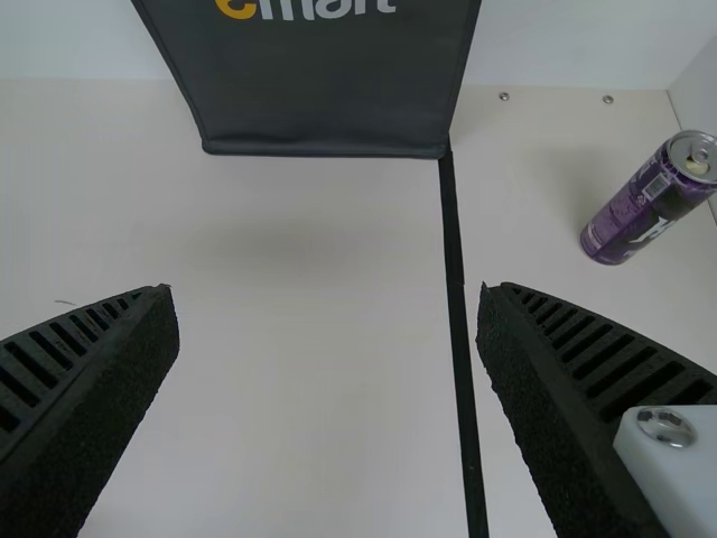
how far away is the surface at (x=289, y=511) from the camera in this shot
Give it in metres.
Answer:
0.377
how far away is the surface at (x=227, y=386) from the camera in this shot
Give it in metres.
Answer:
0.422
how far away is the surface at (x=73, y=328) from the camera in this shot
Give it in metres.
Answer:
0.088
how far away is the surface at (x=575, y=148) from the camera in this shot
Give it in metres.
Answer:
0.554
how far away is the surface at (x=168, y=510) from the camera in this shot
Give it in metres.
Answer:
0.376
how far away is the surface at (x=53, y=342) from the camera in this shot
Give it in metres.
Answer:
0.084
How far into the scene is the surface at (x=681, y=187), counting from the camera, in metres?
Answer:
0.355
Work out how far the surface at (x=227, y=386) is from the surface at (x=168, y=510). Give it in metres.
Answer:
0.113
